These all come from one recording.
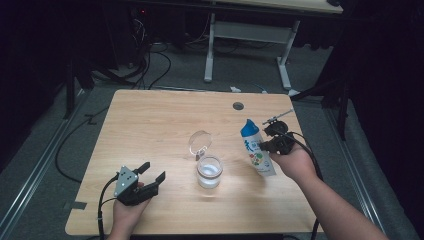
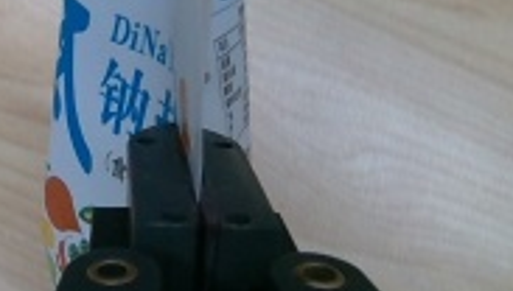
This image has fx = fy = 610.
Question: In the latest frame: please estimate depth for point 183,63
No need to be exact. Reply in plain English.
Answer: Point 183,63 is at a depth of 101 mm.

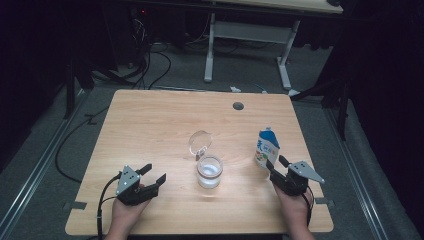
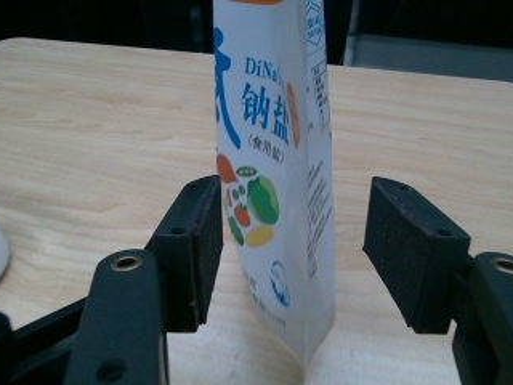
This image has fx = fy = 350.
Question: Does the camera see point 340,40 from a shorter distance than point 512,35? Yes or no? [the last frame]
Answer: no

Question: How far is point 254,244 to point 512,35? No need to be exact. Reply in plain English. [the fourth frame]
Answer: The distance of point 254,244 from point 512,35 is about 1550 mm.

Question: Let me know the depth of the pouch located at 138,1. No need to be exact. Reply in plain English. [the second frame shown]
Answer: In camera coordinates, the pouch located at 138,1 has a depth of 112 mm.

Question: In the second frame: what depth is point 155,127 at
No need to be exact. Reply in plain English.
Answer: The depth of point 155,127 is 117 mm.

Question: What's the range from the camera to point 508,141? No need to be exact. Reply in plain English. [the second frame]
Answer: The scene depth at point 508,141 is 248 mm.

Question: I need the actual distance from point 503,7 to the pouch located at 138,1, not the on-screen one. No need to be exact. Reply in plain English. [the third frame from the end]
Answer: The Euclidean distance from point 503,7 to the pouch located at 138,1 measures 186 mm.

